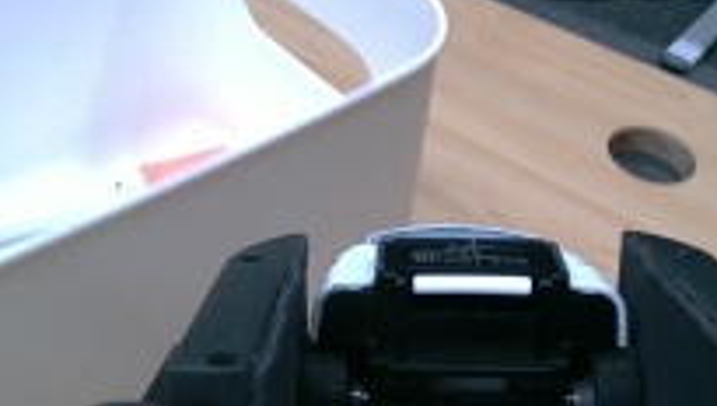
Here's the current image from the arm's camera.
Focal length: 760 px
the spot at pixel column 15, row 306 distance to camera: 15.6 cm
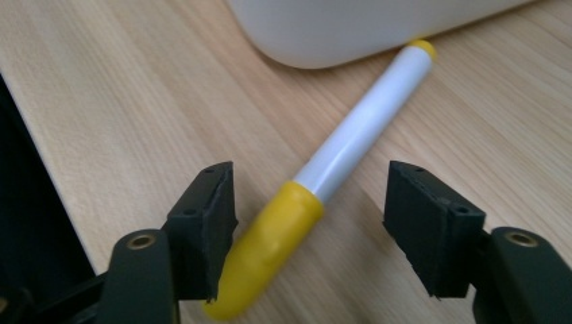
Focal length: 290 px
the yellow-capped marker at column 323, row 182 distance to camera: 9.9 cm
